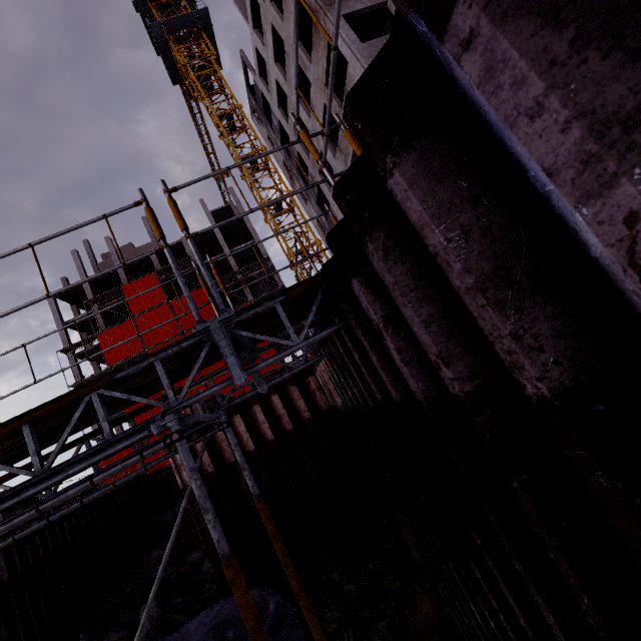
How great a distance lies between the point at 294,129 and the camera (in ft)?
92.1

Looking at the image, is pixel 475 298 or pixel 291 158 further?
pixel 291 158

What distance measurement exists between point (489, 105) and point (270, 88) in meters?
35.0

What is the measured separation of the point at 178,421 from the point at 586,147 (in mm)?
2525

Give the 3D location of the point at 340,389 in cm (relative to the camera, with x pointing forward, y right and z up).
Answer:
(532, 32, -114)

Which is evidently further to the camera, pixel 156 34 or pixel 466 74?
pixel 156 34

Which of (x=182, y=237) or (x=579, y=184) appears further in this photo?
(x=182, y=237)

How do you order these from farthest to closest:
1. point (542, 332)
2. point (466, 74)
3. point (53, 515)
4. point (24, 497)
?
point (53, 515)
point (24, 497)
point (542, 332)
point (466, 74)

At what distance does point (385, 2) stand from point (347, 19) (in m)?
2.15

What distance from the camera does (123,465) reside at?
2.20 m

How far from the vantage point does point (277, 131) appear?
32.5 m

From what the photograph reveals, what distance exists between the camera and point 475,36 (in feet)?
2.20

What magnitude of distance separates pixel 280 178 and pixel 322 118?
19.7 ft

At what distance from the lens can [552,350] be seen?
0.93 metres

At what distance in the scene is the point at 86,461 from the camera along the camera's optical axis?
7.21 feet

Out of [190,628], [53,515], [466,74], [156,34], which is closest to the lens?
[466,74]

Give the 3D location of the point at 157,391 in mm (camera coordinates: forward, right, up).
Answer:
(3557, -1806, -784)

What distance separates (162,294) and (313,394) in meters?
32.3

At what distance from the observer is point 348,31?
16.5 meters

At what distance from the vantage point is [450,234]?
1.05 meters

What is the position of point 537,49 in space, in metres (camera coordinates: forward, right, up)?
(0.60, 0.40, 0.50)

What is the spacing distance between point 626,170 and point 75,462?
308cm

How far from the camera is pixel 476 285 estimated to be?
1029 mm
